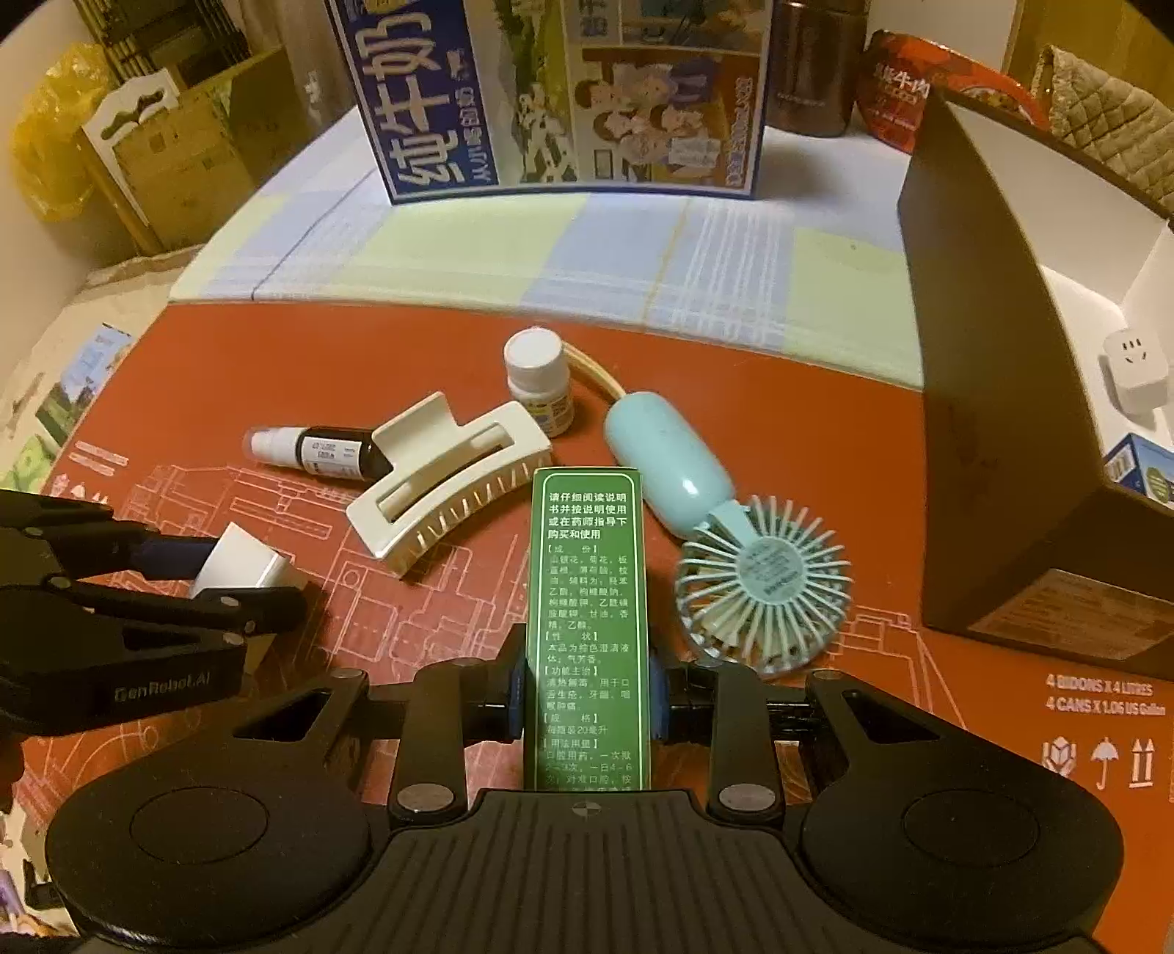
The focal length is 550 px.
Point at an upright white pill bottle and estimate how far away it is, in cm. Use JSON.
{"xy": [540, 382], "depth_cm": 22.2}
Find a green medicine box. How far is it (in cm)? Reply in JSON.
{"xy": [588, 624], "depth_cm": 11.9}
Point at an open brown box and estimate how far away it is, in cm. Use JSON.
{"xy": [976, 412], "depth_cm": 17.9}
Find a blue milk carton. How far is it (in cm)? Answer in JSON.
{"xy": [558, 96], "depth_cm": 28.0}
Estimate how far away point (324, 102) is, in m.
1.236
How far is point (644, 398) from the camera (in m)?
0.225
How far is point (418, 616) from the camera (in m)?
0.213
